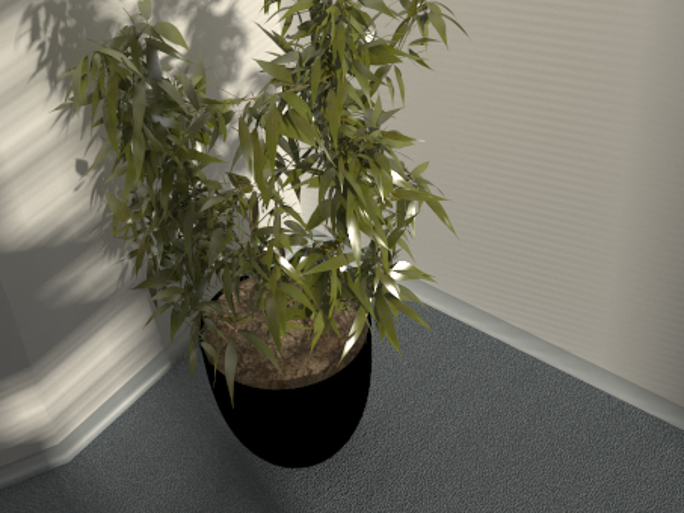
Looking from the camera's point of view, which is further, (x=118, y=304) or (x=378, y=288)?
(x=118, y=304)

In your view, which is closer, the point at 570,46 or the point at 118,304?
the point at 570,46

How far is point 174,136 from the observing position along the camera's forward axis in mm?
2232

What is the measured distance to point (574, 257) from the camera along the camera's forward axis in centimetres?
263

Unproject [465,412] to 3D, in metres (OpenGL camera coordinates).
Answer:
(0.26, -0.32, -2.76)

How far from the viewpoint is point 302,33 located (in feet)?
6.74

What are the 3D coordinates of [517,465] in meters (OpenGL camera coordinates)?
(0.35, -0.42, -2.65)

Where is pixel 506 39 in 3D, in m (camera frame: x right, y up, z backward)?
(0.29, 0.39, -2.41)

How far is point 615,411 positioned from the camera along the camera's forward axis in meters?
2.74

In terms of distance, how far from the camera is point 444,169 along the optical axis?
2.72m

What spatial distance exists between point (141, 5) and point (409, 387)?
3.54 feet

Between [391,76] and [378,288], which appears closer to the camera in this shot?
[378,288]

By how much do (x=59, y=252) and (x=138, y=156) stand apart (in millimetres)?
503

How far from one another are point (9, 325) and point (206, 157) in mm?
543

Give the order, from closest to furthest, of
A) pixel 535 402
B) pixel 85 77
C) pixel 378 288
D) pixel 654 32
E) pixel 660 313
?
pixel 85 77 < pixel 654 32 < pixel 378 288 < pixel 660 313 < pixel 535 402

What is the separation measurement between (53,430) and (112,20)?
0.85 meters

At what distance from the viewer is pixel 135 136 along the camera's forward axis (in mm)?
2088

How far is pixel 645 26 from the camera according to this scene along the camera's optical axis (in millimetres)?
2195

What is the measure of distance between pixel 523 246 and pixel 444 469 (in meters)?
0.48

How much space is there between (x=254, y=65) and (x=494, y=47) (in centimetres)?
56

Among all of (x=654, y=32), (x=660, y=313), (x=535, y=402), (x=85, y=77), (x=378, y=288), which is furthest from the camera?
(x=535, y=402)

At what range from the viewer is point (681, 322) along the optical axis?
2552 mm

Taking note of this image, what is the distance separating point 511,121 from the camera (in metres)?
2.52
